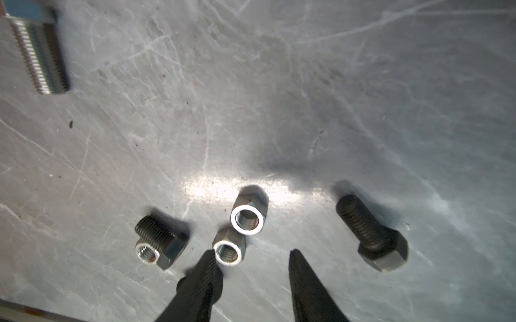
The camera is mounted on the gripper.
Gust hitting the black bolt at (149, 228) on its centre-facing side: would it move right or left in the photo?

left

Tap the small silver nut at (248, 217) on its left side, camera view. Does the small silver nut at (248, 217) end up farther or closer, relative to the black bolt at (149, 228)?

farther

